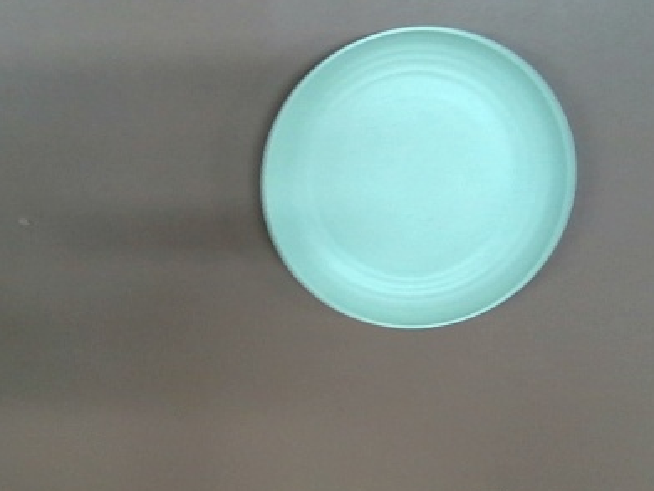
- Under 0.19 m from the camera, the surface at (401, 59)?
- No
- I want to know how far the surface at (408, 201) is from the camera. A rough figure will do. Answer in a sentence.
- From the lens, the surface at (408, 201) is about 0.49 m away.
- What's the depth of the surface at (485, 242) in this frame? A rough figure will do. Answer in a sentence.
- From where the picture was taken, the surface at (485, 242) is about 0.50 m away.
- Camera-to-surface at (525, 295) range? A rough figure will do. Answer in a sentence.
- Seen from the camera, the surface at (525, 295) lies at a depth of 0.52 m.
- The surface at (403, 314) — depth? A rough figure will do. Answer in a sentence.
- The surface at (403, 314) is at a depth of 0.51 m.
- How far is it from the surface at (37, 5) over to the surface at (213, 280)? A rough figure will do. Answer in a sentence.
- A straight line from the surface at (37, 5) to the surface at (213, 280) would be 0.24 m long.
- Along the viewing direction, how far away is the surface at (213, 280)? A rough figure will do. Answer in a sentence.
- Relative to the camera, the surface at (213, 280) sits at a depth of 0.53 m.
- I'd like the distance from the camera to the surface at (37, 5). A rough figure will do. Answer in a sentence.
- From the viewpoint of this photo, the surface at (37, 5) is 0.47 m away.
